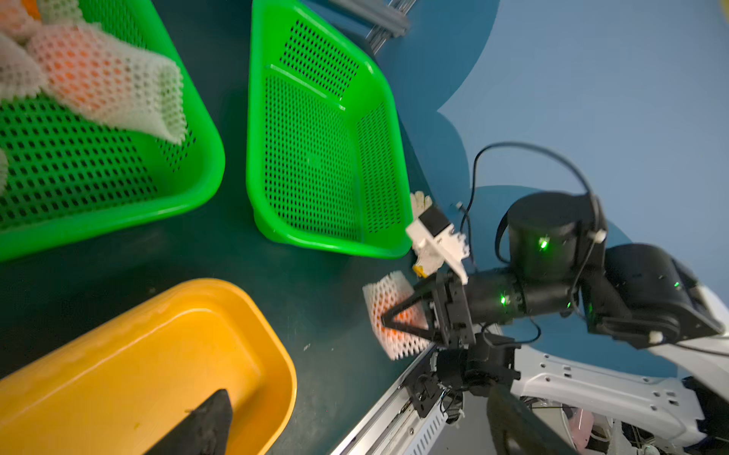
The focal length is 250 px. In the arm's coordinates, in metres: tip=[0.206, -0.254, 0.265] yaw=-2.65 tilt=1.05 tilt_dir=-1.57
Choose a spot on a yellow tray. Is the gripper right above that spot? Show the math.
Yellow tray: at (104, 395)
Where the gripper would land: (212, 369)
Offset right in the picture ≈ -0.081 m
Offset up in the picture ≈ -0.017 m
Picture right, in the arm's axes = (cos(yaw), sin(yaw)) = (cos(-2.65), sin(-2.65)) = (-0.882, -0.472)
Picture up, in the arm's axes = (-sin(yaw), cos(yaw)) = (0.472, -0.882)
Move = offset right × picture right + offset up × picture up = -0.081 × (-0.882, -0.472) + (-0.017) × (0.472, -0.882) = (0.063, 0.053) m
New position = tip + move = (0.206, -0.254) + (0.063, 0.053) = (0.269, -0.201) m
Length of the move = √(0.063² + 0.053²) = 0.082 m
Lined up (within 0.02 m)? 0.082 ≥ 0.02, so no
